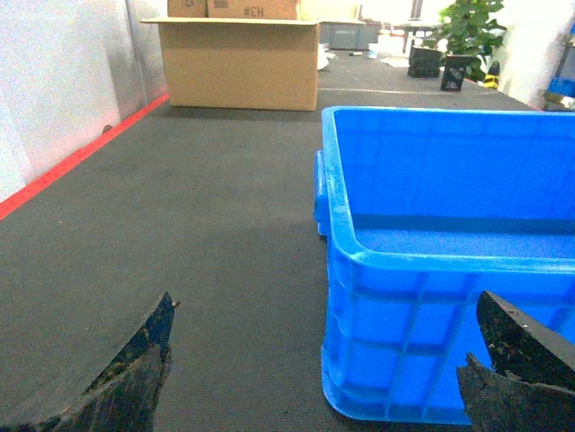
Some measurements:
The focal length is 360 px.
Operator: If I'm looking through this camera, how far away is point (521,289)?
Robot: 20.6 cm, roughly.
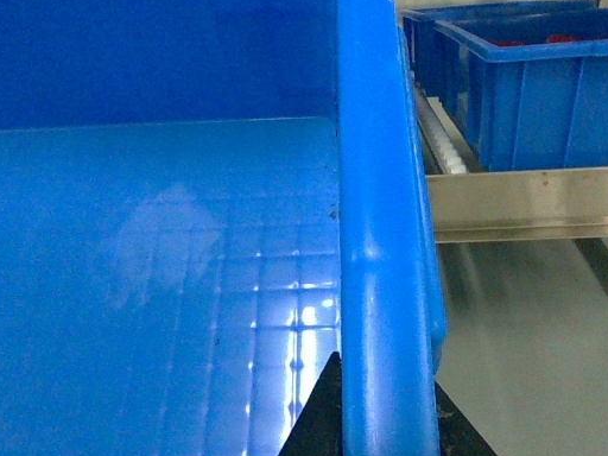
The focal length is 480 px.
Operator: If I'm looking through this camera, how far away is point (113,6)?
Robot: 25.8 cm, roughly.
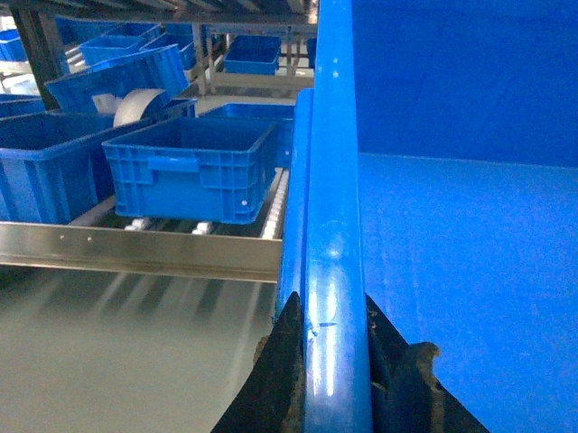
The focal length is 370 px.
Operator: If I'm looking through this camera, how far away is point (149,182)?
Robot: 79.0 cm, roughly.
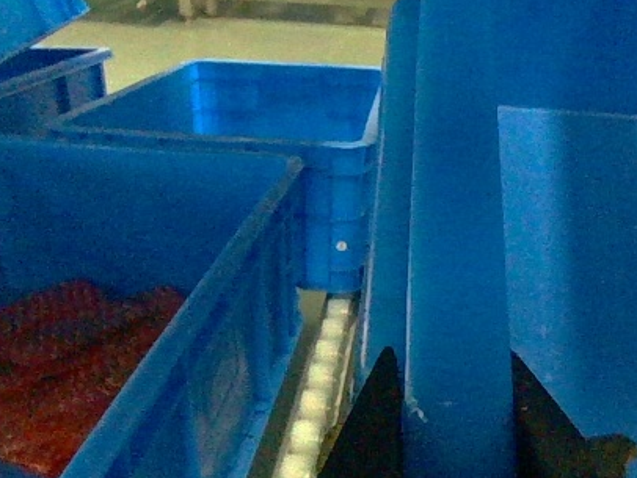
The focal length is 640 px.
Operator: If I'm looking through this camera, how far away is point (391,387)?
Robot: 8.4 cm, roughly.
